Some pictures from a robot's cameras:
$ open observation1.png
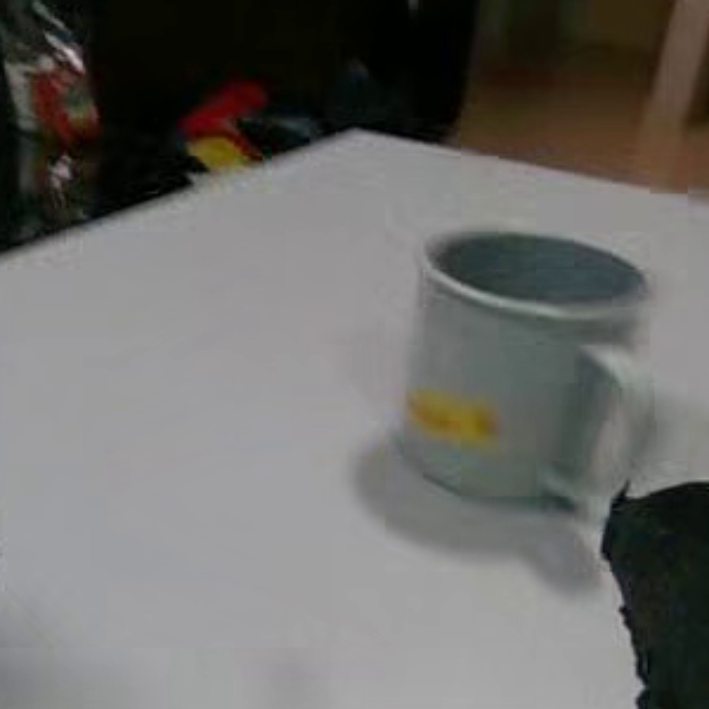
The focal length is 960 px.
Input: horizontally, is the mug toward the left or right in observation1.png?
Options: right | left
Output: right
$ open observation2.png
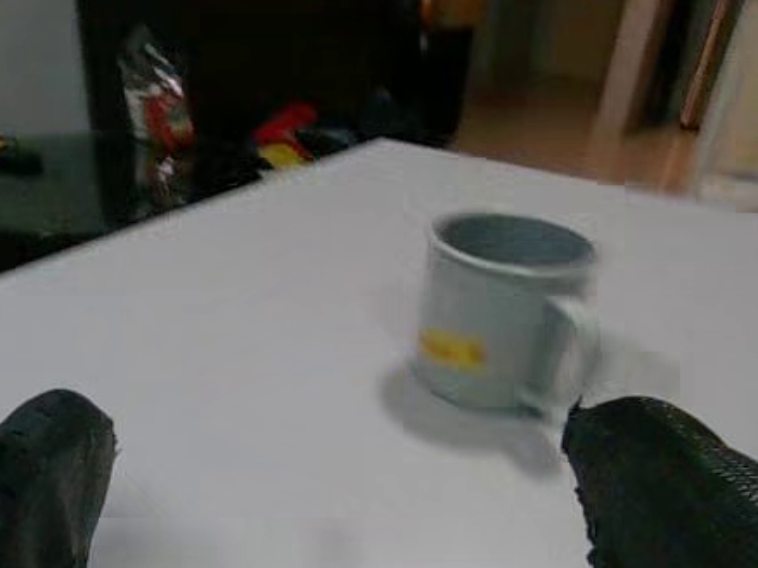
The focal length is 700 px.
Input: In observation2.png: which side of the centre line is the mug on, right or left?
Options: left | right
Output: right
